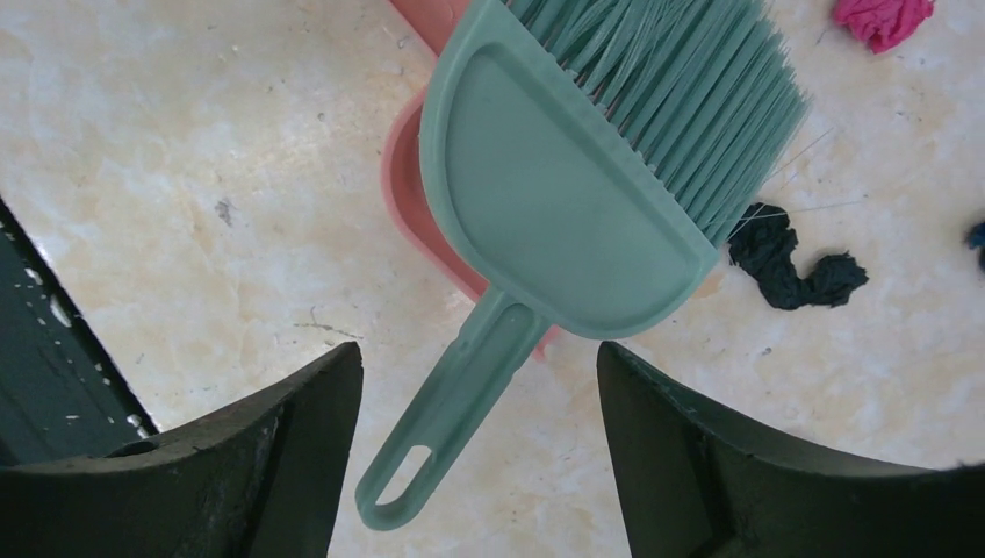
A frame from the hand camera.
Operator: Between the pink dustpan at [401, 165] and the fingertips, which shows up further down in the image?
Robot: The fingertips
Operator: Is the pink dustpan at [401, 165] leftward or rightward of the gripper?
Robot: Left
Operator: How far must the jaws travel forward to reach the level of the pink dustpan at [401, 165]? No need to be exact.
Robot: About 90 millimetres
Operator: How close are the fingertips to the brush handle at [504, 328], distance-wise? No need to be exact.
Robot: About 20 millimetres
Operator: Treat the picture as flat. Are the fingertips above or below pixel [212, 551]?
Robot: Above
